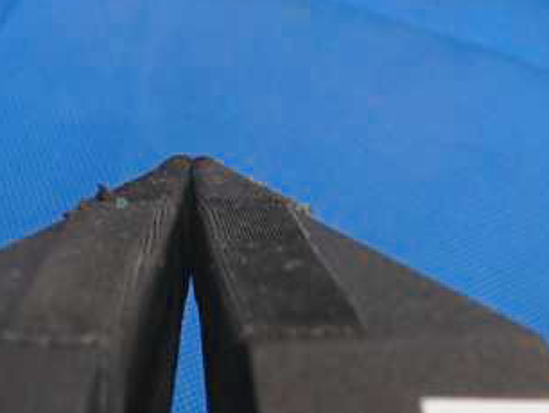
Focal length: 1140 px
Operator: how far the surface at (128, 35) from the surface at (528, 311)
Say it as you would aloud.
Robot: One hundred sixteen millimetres
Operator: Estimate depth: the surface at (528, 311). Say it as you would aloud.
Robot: Two hundred fifty-one millimetres
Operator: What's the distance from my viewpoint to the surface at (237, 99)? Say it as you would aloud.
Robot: Two hundred seventy-six millimetres
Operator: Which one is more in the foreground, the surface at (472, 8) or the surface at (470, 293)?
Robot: The surface at (470, 293)
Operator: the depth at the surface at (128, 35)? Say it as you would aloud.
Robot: Two hundred eighty-four millimetres
